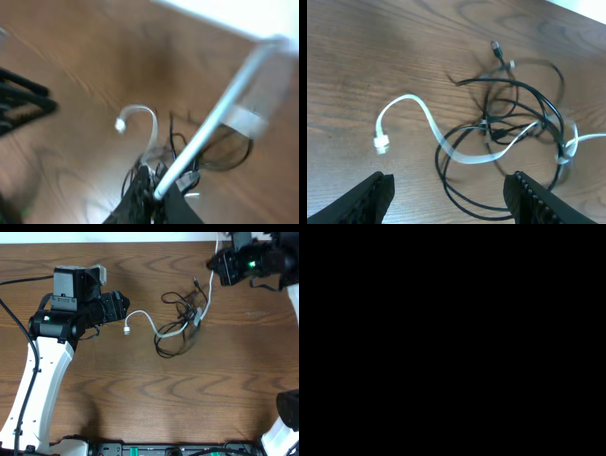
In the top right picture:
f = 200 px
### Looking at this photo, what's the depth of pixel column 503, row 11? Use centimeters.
I'd say 47.2 centimeters.

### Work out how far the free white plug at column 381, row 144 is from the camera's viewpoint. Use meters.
The camera is 0.302 meters from the free white plug at column 381, row 144.

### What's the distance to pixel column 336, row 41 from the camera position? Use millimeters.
Roughly 293 millimeters from the viewpoint.

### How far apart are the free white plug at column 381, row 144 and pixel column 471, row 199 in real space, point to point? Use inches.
Approximately 7.3 inches.

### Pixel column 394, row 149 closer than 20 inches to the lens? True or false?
True.

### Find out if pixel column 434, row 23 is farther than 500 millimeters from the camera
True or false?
False.

